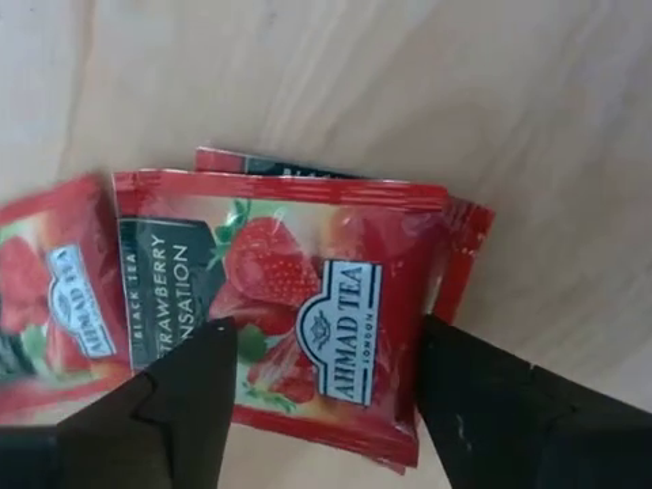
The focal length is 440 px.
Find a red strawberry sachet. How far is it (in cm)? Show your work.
Position in the image: (22, 264)
Edge pixels: (6, 205), (77, 398)
Span in the image = √((77 − 6)² + (398 − 205)²) = 206 px
Actual span ≈ 6.0 cm
Distance = focal length × actual span / span in the image = 440 × 6.0 / 206 = 12.8 cm
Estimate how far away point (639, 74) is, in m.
0.075
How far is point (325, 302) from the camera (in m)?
0.093
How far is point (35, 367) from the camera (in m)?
0.135
